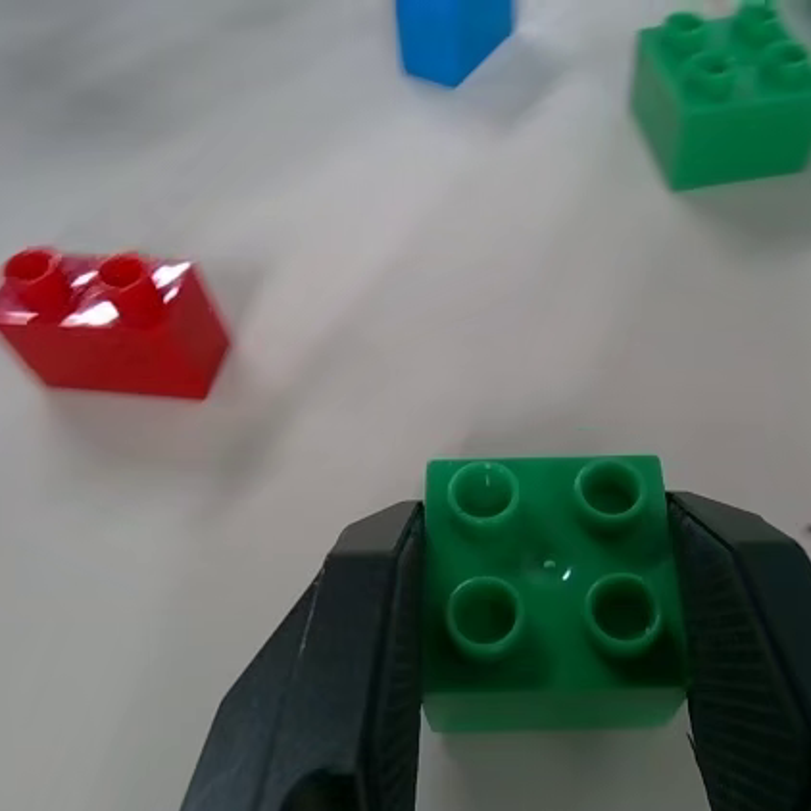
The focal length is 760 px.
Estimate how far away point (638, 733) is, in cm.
10.1
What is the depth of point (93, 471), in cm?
13.8
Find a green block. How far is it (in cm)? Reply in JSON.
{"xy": [552, 594], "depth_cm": 9.2}
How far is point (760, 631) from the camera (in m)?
0.07
